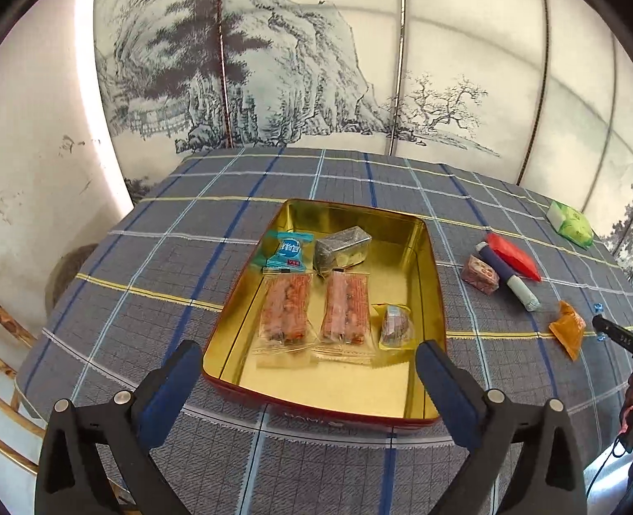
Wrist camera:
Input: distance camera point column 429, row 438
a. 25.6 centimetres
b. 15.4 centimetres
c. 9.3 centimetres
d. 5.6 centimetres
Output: b
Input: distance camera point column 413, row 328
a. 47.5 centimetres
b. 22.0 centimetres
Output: b
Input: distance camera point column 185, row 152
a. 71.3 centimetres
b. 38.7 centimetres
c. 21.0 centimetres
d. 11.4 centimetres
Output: a
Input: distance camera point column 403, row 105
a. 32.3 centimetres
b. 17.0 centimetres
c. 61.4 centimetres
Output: c
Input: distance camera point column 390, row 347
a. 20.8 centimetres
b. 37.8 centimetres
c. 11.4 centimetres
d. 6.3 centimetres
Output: a
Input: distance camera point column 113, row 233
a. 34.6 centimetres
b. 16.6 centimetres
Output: a
